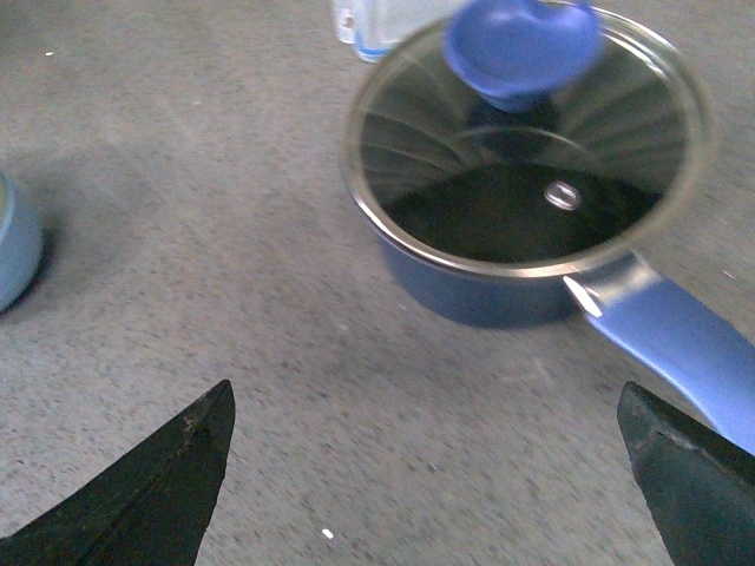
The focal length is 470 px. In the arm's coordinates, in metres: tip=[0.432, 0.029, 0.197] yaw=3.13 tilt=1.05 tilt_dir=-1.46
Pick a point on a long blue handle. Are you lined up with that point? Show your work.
Long blue handle: pixel (662, 324)
Going straight down, the gripper lands at: (459, 488)
Error right in the picture ≈ 0.086 m
Error up in the picture ≈ 0.048 m
Picture right, in the arm's axes = (cos(yaw), sin(yaw)) = (cos(3.13), sin(3.13)) = (-1.000, 0.012)
Picture up, in the arm's axes = (-sin(yaw), cos(yaw)) = (-0.012, -1.000)
Move = error right · picture right + error up · picture up = 0.086 · (-1.000, 0.012) + 0.048 · (-0.012, -1.000) = (-0.087, -0.047) m
Goal = tip + move = (0.432, 0.029) + (-0.087, -0.047) = (0.345, -0.018) m
Distance to move = √((-0.087)² + (-0.047)²) = 0.099 m
Lined up (within 0.02 m)? 0.099 ≥ 0.02, so no
